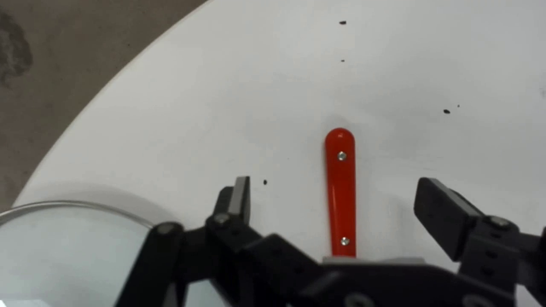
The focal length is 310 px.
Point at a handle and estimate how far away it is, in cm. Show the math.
Location: (340, 139)
Endpoints: (328, 193), (355, 192)
Apparent size = sqrt((355 - 328)**2 + (193 - 192)**2) = 27 px
Physical size ~ 1.7 cm
Distance from the camera = focal length * physical size / apparent size = 310 * 1.7 / 27 = 19.5 cm
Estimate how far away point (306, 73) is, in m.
0.196
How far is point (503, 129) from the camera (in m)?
0.186
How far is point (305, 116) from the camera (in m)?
0.197
